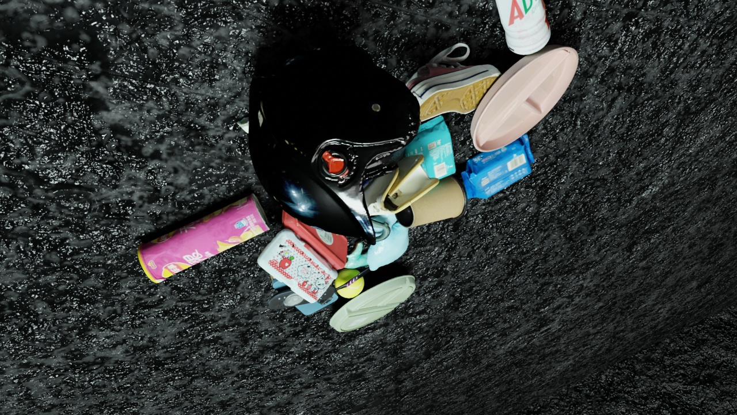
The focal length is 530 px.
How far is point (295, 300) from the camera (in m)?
1.073
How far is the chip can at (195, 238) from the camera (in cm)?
89.7
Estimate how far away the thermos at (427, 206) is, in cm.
102.3
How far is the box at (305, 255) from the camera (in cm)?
97.4
